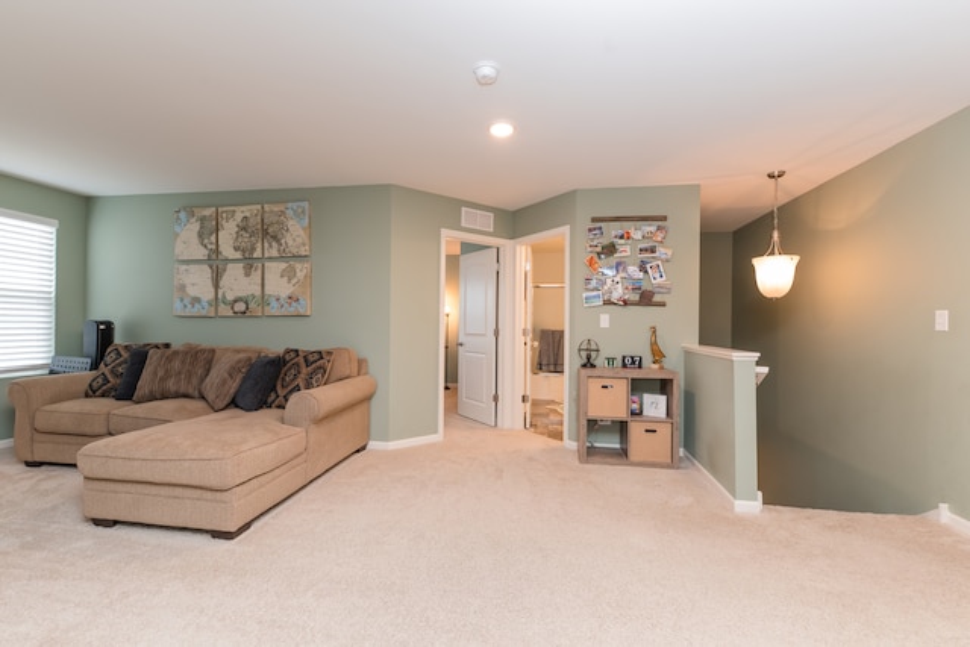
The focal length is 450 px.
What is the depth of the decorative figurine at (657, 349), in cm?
366.7
